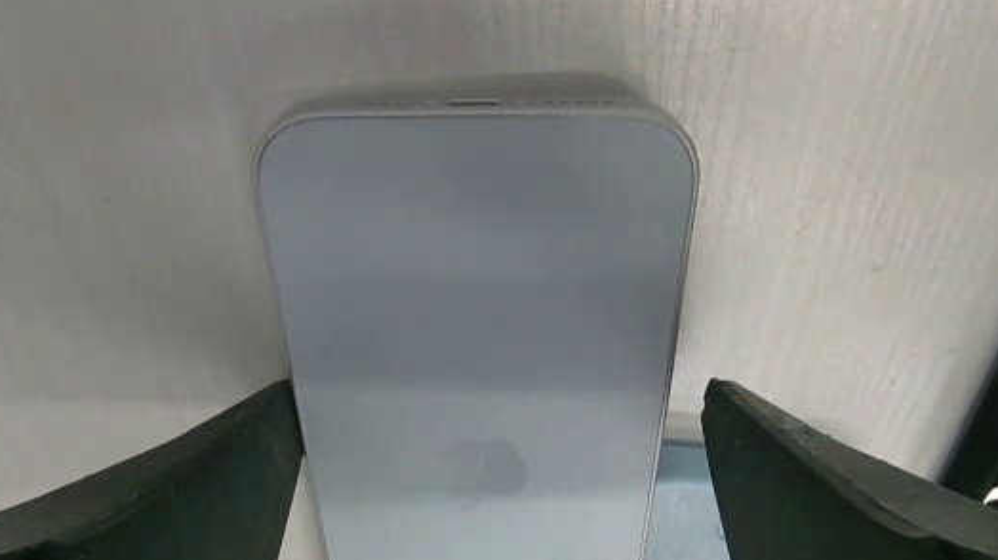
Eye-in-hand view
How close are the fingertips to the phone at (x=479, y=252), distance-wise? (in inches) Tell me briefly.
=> The separation between the fingertips and the phone at (x=479, y=252) measures 1.5 inches.
